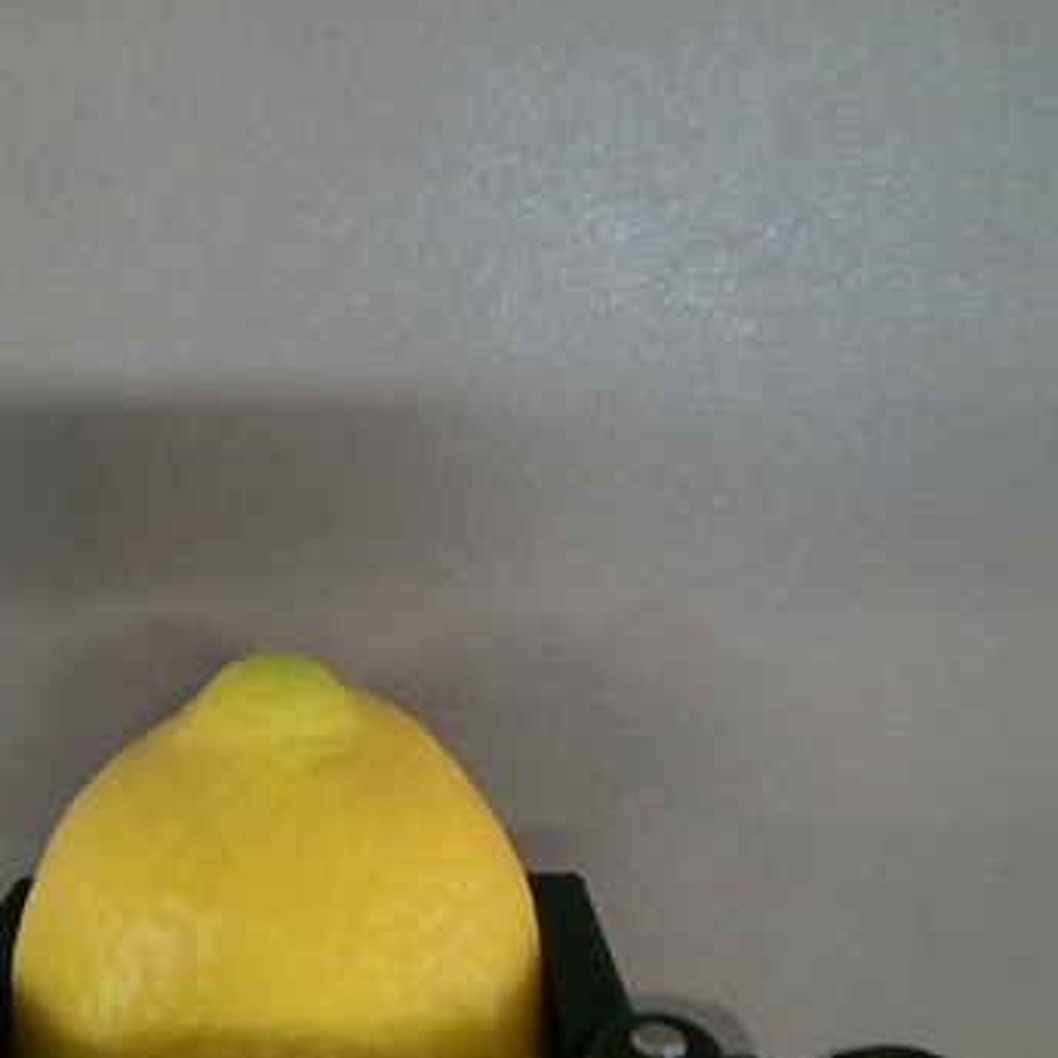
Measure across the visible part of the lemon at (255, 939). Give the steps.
Physical size ≈ 5.8 cm
Endpoints: (19, 939), (536, 939)
Size in the image = 536 − 19 = 517 px
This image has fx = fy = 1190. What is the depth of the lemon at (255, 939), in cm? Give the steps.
Distance from the camera = focal length × physical size / size in the image = 1190 × 5.8 / 517 = 13.4 cm
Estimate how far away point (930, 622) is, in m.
0.175
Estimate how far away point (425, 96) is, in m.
0.165
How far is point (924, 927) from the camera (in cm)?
18.1
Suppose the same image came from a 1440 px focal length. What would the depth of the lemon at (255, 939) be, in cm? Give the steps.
Distance from the camera = focal length × physical size / size in the image = 1440 × 5.8 / 517 = 16.2 cm
